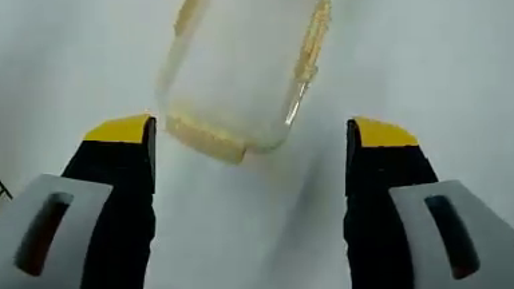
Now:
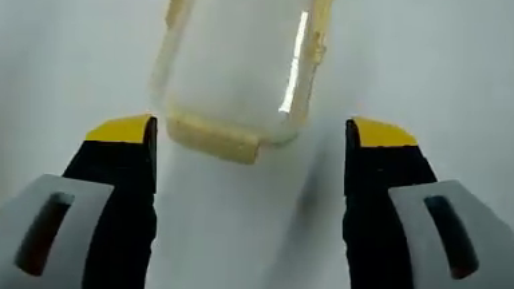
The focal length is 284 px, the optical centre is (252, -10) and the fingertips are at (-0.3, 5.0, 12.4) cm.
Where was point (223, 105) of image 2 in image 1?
[219, 111]
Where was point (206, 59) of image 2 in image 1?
[209, 66]
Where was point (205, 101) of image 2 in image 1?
[203, 105]
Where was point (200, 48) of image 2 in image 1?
[204, 56]
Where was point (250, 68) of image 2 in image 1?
[248, 78]
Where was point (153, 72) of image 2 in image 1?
[160, 73]
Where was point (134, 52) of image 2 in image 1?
[145, 52]
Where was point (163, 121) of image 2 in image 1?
[164, 120]
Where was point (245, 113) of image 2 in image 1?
[237, 119]
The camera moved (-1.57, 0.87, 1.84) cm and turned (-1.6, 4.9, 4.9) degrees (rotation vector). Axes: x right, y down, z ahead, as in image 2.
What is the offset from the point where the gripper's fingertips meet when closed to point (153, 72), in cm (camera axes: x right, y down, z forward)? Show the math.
Same point in image 1: (160, 73)
Lens distortion: small
Corrected for the turn = (160, 73) rotated by (1.6, -4.9, -4.9) degrees = (141, 76)
Parallax in x = 141 - 153 = -12 px
Pixels from centre = 141 - 252 = -111 px
Depth = (focal length · move right - pixels from centre · move ahead) / parallax = (284 · (-1.57) - (-111) · 1.84) / (-12) = (-445.88 - (-204.24)) / (-12) = -241.64 / (-12) = 20.1 cm
Right of the camera ≈ -7.6 cm
Down from the camera ≈ 6.3 cm
Offset = (right, down, depth) - fingertips = (-7.6, 6.3, 20.1) - (-0.3, 5.0, 12.4) = (-7.3, 1.3, 7.7) cm
Would the fingertips close on that exact spot? no
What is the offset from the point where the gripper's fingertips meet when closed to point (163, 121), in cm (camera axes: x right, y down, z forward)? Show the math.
Same point in image 1: (164, 120)
Lens distortion: large, but it has little effect on this depth
Corrected for the turn = (164, 120) rotated by (1.6, -4.9, -4.9) degrees = (149, 122)
Parallax in x = 149 - 163 = -14 px
Pixels from centre = 149 - 252 = -103 px
Depth = (focal length · move right - pixels from centre · move ahead) / parallax = (284 · (-1.57) - (-103) · 1.84) / (-14) = (-445.88 - (-189.52)) / (-14) = -256.36 / (-14) = 18.3 cm
Right of the camera ≈ -6.4 cm
Down from the camera ≈ 9.4 cm
Offset = (right, down, depth) - fingertips = (-6.4, 9.4, 18.3) - (-0.3, 5.0, 12.4) = (-6.1, 4.4, 5.9) cm
Would the fingertips close on that exact spot? no
